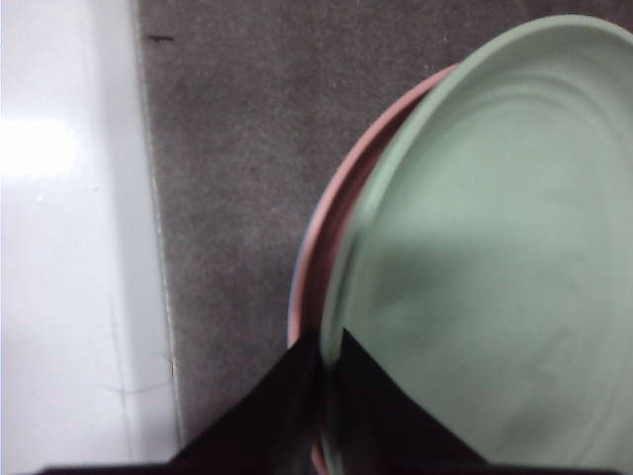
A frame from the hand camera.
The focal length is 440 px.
Question: I'm wondering how far point column 89, row 308 is from point column 354, row 136. Answer in cm.
Answer: 12.2 cm

Question: I'm wondering how far point column 466, row 207 is from point column 613, row 40. Answer in cm.
Answer: 7.2 cm

Question: I'm wondering how far point column 228, row 361 is from point column 274, row 308. Answer in cm.
Answer: 2.7 cm

Question: what's the gap in depth from point column 466, row 207 to point column 354, row 136
Answer in cm.
Answer: 3.2 cm

Question: What is the depth value of point column 228, row 361? Answer in cm.
Answer: 17.8 cm

